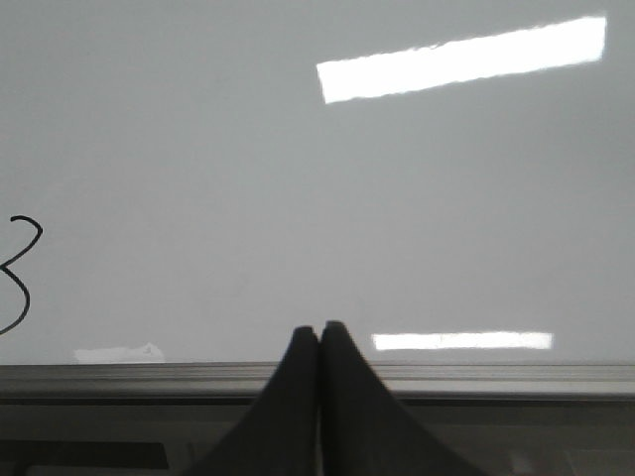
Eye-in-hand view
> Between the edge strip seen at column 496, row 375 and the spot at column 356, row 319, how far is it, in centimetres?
8.6
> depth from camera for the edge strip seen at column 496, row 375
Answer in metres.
0.279
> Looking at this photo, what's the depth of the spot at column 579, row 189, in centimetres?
28.9
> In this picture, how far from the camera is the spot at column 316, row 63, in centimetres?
34.1
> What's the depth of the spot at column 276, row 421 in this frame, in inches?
2.9
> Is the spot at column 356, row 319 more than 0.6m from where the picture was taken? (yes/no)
no
